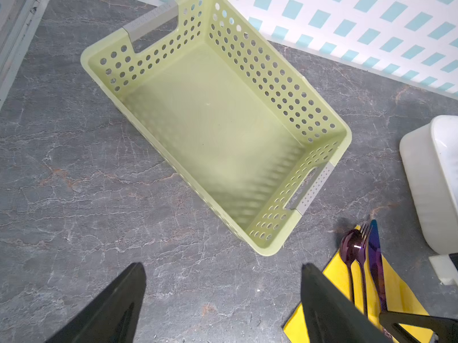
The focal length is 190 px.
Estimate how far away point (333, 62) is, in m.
0.417
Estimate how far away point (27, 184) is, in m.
0.241
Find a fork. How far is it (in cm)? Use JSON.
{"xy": [365, 227], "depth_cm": 32.7}
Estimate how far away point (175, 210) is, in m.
0.272
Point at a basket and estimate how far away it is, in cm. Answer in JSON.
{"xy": [220, 104], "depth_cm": 32.4}
